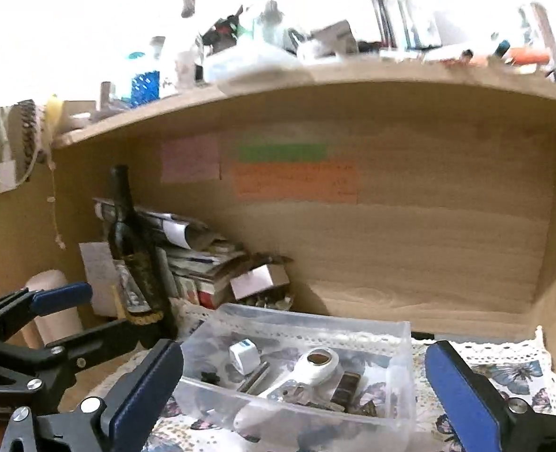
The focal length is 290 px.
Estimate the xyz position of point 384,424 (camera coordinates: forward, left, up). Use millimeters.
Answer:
(184, -85, -160)

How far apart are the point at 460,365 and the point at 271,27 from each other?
1.274 feet

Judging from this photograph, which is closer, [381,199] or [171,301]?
[381,199]

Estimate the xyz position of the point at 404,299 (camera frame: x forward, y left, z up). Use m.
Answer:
(0.426, -0.202, -0.114)

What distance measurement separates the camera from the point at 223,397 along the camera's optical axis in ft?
0.78

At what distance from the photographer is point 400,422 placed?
0.591 ft

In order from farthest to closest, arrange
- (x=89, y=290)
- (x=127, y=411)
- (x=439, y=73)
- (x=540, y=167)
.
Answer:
(x=540, y=167), (x=89, y=290), (x=439, y=73), (x=127, y=411)

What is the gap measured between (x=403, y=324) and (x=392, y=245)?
0.449 feet

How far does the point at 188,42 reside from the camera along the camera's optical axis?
292 mm

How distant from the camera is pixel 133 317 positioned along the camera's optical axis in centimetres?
40.4

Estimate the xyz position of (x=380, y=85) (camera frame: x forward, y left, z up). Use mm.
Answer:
(198, -76, 112)

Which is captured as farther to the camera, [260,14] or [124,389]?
[260,14]

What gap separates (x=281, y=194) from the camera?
1.544 feet

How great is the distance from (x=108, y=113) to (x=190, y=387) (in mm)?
372

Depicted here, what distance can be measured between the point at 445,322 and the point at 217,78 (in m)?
0.47

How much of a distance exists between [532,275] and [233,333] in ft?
1.60

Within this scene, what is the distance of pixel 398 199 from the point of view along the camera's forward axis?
1.306ft

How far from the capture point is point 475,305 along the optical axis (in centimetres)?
37.6

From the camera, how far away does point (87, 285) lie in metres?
0.20

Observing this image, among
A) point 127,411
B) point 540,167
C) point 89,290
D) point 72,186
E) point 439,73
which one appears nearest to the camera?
point 127,411

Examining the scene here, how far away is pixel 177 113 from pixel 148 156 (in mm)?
326

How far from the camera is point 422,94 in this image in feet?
0.70

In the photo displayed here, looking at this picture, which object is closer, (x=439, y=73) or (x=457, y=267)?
(x=439, y=73)
